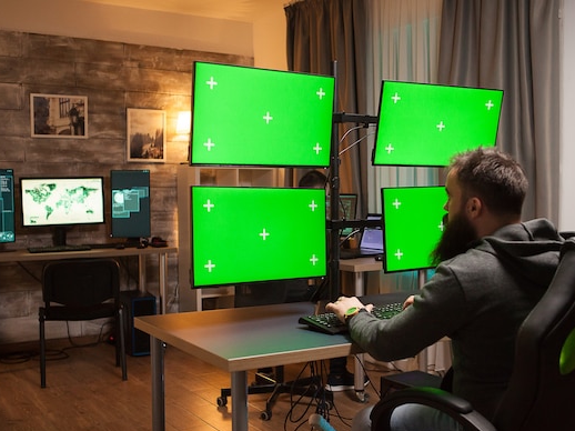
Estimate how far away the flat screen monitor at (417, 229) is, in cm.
284.0
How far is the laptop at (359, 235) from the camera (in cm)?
496.9
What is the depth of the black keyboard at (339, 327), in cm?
233.2
